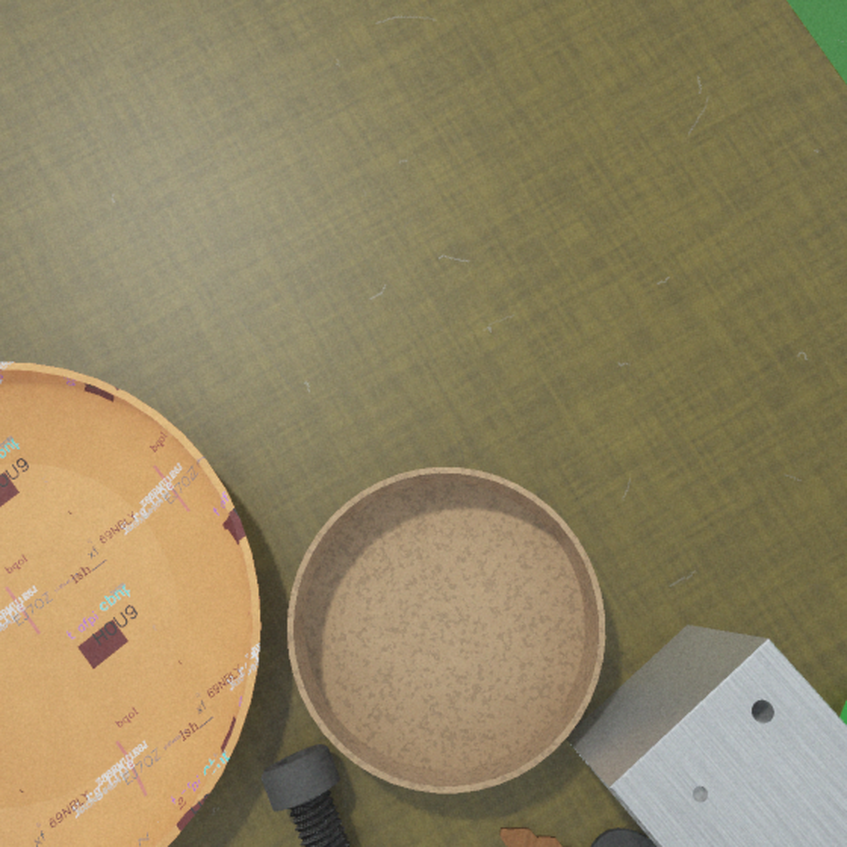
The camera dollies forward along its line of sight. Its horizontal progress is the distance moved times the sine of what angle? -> 10°
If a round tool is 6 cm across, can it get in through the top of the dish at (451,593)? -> yes
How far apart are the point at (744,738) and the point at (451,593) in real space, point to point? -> 11 cm
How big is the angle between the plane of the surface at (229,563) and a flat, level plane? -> 36°
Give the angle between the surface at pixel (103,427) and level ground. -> 30°
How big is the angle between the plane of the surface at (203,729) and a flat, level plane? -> 31°
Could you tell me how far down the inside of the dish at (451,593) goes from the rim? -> 2 cm
